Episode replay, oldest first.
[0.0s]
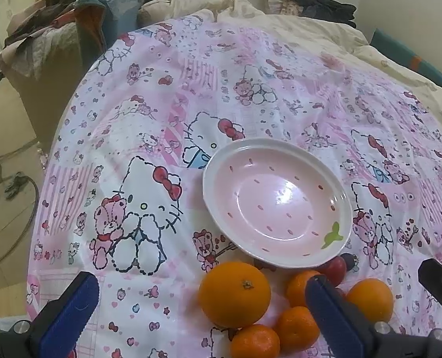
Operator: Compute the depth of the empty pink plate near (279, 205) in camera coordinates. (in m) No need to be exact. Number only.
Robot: 0.31
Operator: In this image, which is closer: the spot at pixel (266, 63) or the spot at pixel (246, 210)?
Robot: spot at pixel (246, 210)
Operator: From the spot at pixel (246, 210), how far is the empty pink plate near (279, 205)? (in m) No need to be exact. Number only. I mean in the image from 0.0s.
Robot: 0.05
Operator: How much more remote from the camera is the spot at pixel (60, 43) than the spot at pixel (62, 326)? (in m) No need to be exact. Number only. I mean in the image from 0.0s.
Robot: 0.44
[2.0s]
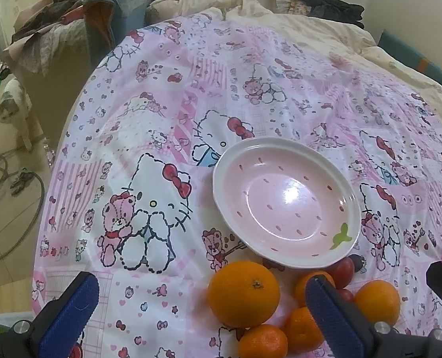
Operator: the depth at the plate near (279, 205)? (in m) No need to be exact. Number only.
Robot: 0.31
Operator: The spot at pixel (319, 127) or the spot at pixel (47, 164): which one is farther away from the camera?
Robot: spot at pixel (47, 164)
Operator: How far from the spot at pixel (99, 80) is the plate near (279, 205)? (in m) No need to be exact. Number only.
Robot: 0.34
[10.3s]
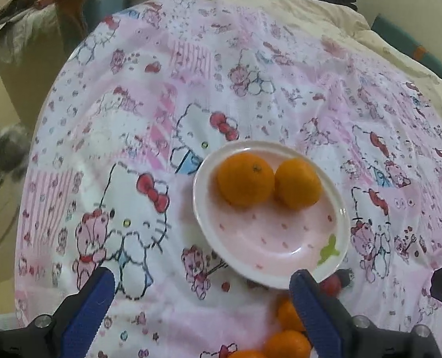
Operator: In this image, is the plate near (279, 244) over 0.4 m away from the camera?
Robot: no
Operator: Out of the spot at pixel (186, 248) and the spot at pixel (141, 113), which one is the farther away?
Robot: spot at pixel (141, 113)
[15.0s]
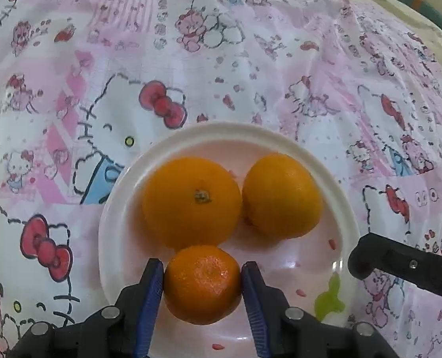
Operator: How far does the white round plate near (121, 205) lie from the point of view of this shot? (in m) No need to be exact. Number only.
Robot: 0.15
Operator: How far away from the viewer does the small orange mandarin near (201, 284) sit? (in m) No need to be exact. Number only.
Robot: 0.10
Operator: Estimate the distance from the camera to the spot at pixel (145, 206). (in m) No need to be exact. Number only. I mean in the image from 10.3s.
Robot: 0.23
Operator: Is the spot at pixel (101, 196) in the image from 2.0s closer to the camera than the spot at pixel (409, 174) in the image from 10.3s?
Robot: yes
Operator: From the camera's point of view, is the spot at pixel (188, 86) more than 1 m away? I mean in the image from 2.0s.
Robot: no
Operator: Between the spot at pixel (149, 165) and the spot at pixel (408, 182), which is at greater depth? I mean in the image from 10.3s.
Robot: spot at pixel (408, 182)
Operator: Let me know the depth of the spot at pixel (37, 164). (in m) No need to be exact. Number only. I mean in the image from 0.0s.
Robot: 0.87
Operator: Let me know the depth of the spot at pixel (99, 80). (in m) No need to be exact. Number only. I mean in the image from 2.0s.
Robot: 0.35
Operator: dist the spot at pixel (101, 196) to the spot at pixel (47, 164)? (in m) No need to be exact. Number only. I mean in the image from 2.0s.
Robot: 0.88
